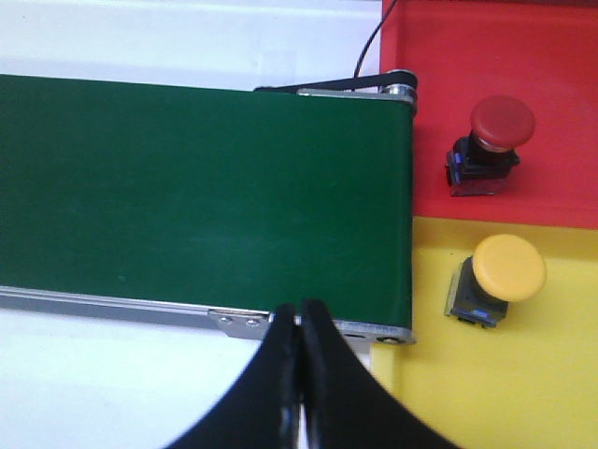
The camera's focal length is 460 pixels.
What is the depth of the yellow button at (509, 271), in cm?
25.5
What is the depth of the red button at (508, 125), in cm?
27.5
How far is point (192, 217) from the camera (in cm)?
27.6
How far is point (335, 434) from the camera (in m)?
0.063
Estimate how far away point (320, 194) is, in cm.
27.9
